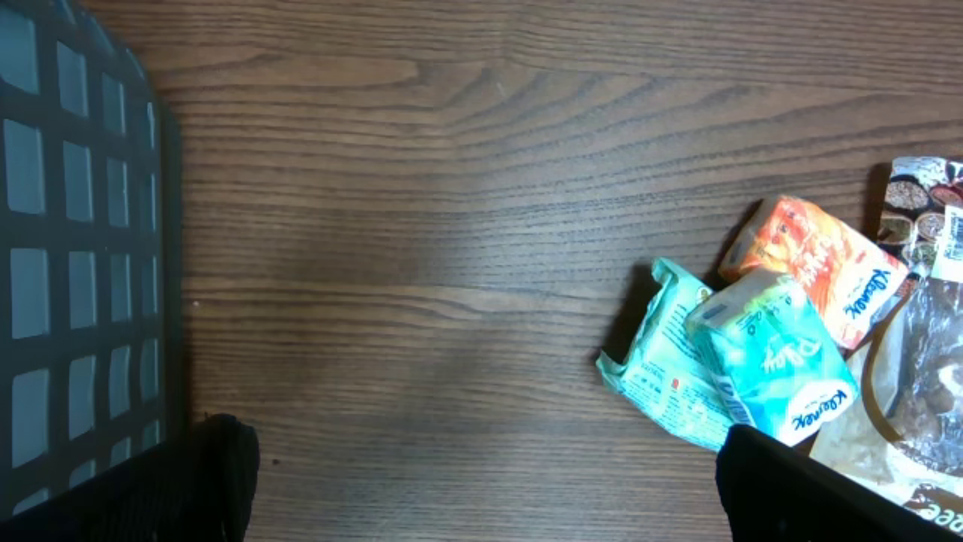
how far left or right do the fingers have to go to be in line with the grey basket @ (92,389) Best guess: 0.135 m to the left.
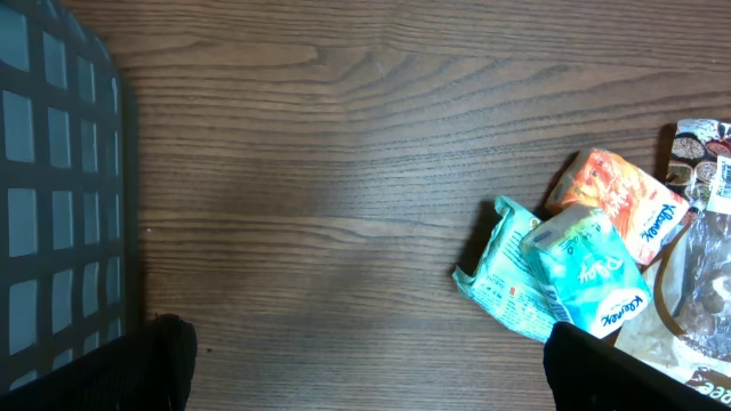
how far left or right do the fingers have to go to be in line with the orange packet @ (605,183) Best guess: 0.163 m to the right.
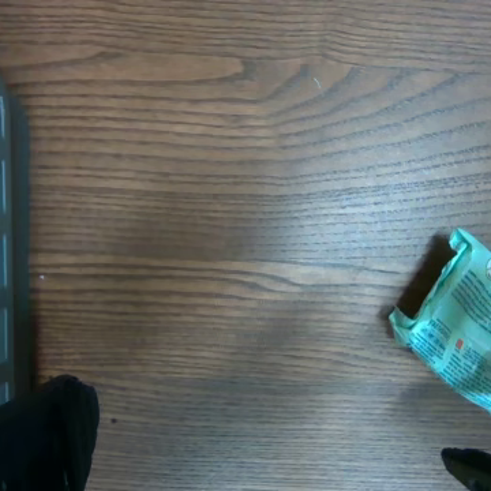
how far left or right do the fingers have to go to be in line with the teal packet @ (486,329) Best guess: 0.105 m to the right.
